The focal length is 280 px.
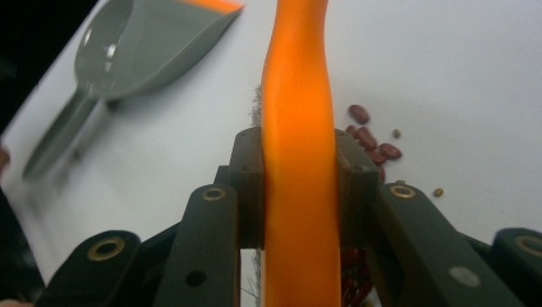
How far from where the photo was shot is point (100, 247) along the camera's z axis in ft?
0.189

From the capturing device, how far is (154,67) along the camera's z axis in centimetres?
28.9

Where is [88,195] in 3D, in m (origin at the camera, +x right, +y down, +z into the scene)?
(-0.182, 0.042, 0.276)

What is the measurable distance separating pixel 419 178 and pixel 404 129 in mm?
31

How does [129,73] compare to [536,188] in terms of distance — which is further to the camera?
[129,73]

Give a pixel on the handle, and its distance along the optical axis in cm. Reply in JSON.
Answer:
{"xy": [297, 128], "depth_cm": 6.9}

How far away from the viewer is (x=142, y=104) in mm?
283

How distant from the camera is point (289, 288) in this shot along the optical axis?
7.1 centimetres

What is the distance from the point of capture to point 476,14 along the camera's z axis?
0.170 m

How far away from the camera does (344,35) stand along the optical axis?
0.205m

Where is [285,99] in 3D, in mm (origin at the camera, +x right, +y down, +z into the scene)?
(4, -14, 71)

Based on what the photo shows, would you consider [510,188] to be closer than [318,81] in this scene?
No

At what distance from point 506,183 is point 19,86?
58.4 cm

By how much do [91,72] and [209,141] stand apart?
17.2 centimetres

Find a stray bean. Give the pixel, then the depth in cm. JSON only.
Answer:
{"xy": [439, 192], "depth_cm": 14.9}

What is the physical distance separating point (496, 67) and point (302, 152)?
15.7 centimetres

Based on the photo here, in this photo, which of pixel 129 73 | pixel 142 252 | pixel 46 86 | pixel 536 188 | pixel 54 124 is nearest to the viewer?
pixel 142 252

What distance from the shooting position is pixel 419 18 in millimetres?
185

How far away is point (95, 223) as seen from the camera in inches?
10.21
